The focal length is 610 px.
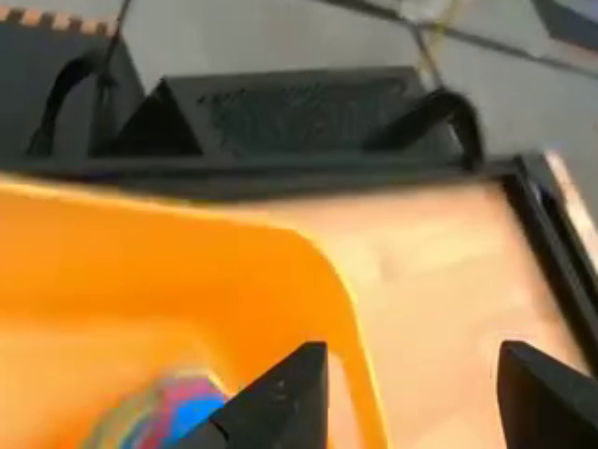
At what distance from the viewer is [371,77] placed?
3.465 feet

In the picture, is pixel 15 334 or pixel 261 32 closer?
pixel 15 334

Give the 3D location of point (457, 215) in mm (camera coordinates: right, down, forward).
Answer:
(127, -7, 473)

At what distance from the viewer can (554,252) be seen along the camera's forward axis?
522mm

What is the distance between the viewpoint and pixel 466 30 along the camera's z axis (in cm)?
289.0

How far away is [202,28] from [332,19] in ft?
2.046

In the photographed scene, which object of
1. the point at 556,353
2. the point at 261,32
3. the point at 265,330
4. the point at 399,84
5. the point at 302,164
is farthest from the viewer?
the point at 261,32

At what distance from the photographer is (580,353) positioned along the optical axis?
0.501 m

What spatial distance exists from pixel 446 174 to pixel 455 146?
37mm

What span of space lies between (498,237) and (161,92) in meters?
0.466

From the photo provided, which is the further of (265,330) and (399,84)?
(399,84)

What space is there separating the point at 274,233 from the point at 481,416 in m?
0.237

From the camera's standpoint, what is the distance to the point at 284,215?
350 mm

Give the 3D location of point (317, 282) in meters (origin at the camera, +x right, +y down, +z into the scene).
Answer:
(0.008, 0.022, 0.232)

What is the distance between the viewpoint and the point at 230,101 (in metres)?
0.816

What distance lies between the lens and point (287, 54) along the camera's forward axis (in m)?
1.895

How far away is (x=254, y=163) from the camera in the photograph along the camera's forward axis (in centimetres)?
33.4

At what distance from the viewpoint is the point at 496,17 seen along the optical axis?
3.246m

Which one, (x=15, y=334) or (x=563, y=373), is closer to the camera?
(x=563, y=373)

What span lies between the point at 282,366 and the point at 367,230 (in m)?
0.304

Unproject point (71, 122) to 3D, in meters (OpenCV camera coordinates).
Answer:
(-0.385, -0.173, 1.095)

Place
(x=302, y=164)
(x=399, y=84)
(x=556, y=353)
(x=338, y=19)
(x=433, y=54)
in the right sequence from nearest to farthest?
(x=302, y=164) → (x=556, y=353) → (x=399, y=84) → (x=338, y=19) → (x=433, y=54)

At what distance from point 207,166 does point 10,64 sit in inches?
38.71
